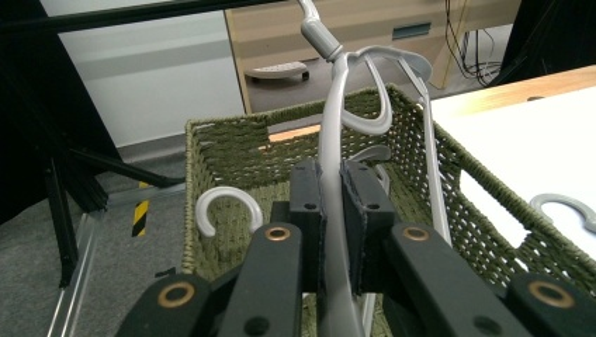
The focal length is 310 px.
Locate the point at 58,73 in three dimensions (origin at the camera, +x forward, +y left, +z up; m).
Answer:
(0.973, 0.773, 0.305)

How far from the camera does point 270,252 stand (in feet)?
0.212

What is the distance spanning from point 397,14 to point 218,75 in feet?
2.984

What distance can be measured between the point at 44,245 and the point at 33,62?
26.61 inches

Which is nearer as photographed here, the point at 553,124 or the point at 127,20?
the point at 553,124

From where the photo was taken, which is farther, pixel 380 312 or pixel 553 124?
pixel 553 124

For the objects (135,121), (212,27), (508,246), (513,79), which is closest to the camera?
(508,246)

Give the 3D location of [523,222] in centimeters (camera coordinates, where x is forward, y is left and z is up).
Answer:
(22.8, -16.9, -4.1)

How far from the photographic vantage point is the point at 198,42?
1.274 metres

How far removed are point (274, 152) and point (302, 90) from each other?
1.566 meters

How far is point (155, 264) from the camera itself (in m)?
1.066

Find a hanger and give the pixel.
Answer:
(335, 141)

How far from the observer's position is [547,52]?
137.9cm

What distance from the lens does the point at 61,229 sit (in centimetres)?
104.7

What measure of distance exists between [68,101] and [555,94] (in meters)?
1.361

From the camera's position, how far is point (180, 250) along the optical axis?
43.33 inches

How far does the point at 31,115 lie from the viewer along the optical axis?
37.39 inches

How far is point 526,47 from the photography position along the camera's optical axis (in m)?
1.402
